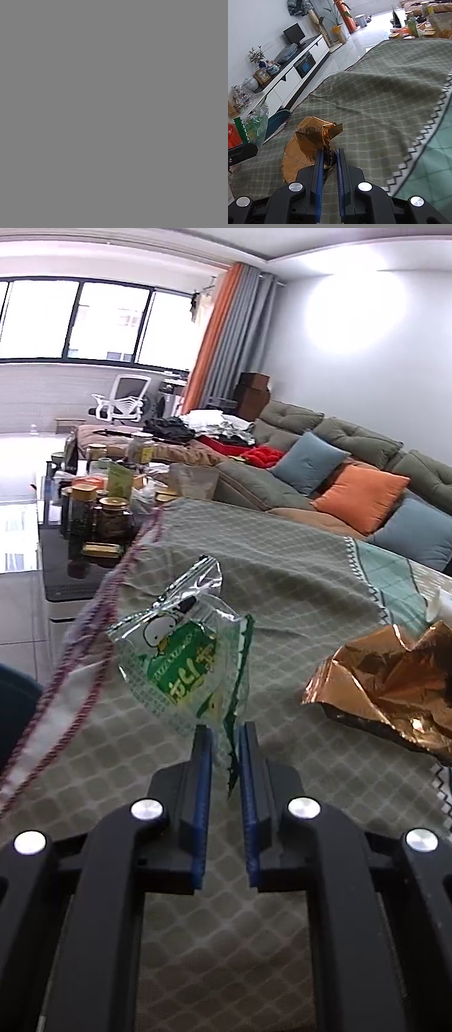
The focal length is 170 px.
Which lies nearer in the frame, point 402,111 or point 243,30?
point 402,111

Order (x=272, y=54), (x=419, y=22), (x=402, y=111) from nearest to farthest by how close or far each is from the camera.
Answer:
(x=402, y=111)
(x=419, y=22)
(x=272, y=54)

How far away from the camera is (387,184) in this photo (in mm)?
149

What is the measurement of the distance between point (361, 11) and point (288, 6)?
2.384 metres

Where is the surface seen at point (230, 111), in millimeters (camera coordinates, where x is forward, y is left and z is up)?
(1515, 1142, 4)

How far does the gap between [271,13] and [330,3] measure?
1.221m

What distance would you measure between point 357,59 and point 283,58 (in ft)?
3.359

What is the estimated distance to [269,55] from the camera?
2135 millimetres

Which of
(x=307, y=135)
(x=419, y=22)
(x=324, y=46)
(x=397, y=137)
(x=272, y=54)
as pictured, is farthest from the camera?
(x=324, y=46)

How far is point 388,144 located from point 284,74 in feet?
6.352

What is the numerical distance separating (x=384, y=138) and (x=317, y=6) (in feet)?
10.959

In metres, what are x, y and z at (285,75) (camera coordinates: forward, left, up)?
(1.924, 0.646, 0.433)

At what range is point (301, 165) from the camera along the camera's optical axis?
0.138 meters

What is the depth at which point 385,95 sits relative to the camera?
0.241 metres

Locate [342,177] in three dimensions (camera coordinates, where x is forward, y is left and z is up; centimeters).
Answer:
(8.8, -0.2, -3.6)

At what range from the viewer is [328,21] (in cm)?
298.0

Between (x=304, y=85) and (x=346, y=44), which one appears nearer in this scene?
(x=304, y=85)

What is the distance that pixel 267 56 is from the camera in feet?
6.900

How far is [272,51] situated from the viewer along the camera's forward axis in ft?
7.195

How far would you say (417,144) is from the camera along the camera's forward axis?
0.164m

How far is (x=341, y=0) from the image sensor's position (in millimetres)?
3012

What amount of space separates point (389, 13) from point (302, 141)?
14.727 feet

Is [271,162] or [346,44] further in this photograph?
[346,44]
